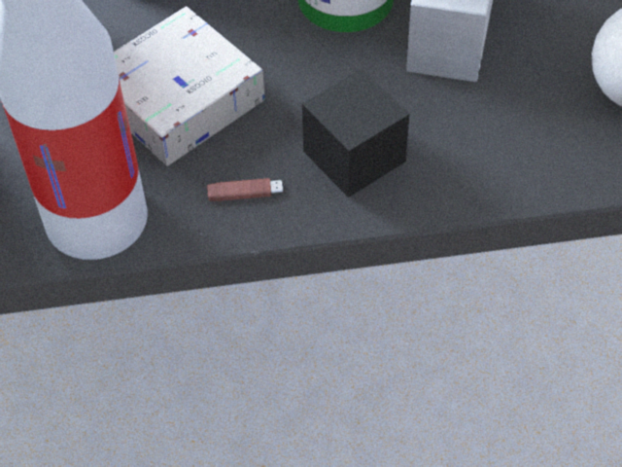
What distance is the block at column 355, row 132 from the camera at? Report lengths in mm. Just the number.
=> 686
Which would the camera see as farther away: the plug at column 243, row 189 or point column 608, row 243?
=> point column 608, row 243
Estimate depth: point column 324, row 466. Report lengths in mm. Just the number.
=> 1476
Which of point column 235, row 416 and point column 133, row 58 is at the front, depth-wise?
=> point column 133, row 58
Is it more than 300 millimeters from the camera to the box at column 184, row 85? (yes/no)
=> yes
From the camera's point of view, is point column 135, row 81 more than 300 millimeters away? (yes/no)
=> yes
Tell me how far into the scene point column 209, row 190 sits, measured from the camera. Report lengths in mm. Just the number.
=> 713
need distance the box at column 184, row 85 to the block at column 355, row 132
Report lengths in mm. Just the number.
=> 115
